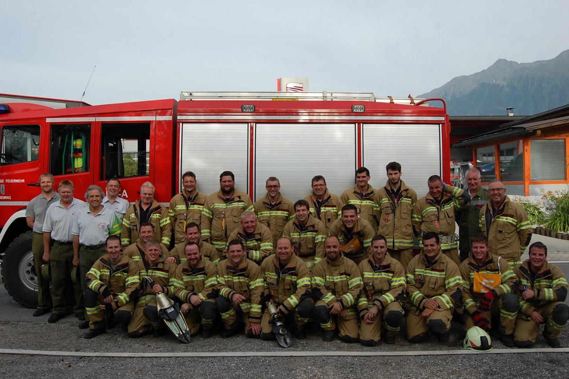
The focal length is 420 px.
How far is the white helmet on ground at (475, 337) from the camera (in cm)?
410.9
